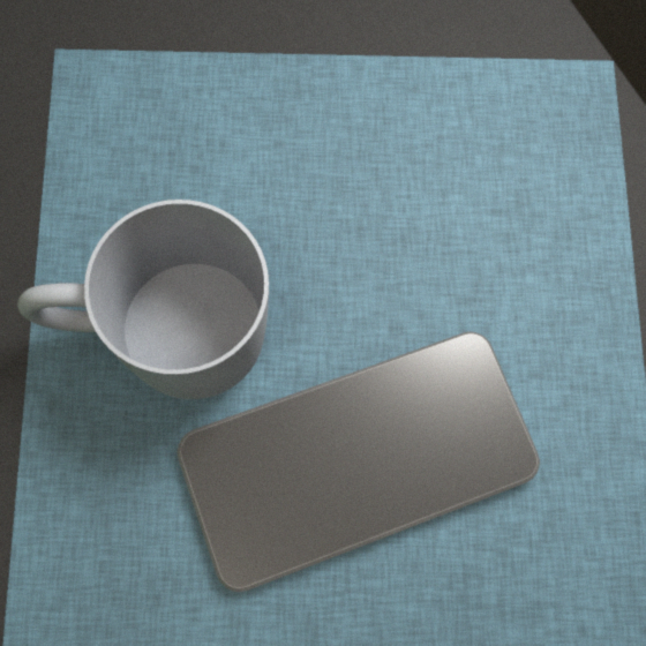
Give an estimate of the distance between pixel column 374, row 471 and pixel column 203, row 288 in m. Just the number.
0.12
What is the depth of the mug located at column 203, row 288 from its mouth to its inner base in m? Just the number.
0.07
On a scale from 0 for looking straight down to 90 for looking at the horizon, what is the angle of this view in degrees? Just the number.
16
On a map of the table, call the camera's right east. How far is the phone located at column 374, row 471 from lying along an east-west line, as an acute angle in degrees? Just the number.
20
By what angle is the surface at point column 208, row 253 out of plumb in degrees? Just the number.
3
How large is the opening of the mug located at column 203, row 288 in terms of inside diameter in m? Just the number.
0.07
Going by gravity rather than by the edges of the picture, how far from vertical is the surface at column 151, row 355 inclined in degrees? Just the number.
90
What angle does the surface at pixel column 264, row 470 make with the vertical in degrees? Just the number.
90
